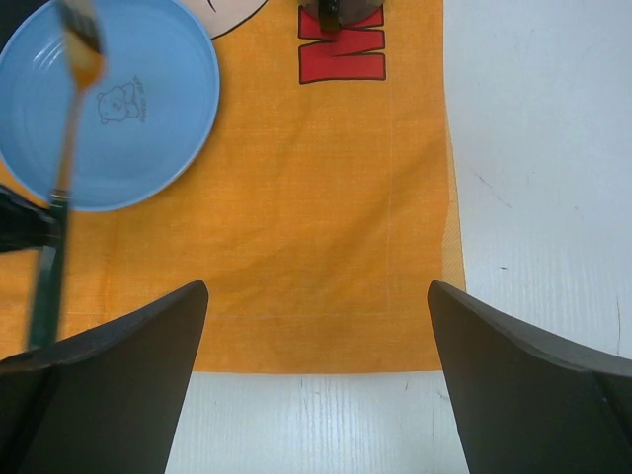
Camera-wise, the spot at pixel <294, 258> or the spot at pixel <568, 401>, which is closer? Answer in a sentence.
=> The spot at pixel <568, 401> is closer to the camera.
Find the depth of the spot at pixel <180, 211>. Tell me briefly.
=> Roughly 32.4 centimetres.
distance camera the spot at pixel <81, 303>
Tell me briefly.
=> Depth: 32.1 centimetres.
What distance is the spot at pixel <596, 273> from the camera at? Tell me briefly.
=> Roughly 30.0 centimetres.
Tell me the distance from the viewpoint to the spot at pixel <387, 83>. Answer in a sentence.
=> I'd say 32.2 centimetres.
